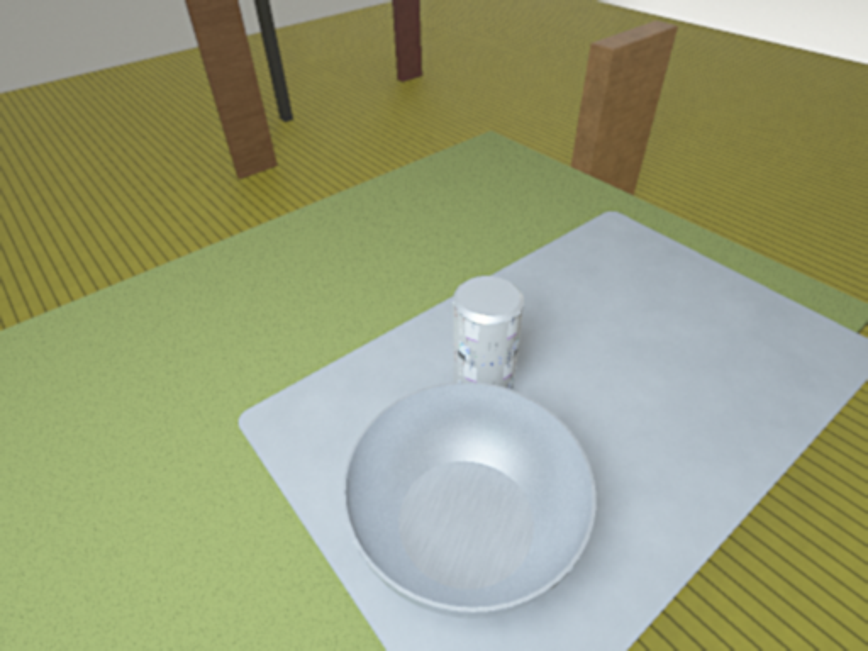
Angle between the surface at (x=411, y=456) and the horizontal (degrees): 48 degrees
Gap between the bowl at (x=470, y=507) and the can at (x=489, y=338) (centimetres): 3.3 centimeters
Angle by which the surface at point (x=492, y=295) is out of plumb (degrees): 90 degrees
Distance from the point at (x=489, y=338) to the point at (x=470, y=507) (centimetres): 15.2 centimeters
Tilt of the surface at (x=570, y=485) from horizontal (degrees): 65 degrees
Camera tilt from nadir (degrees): 46 degrees
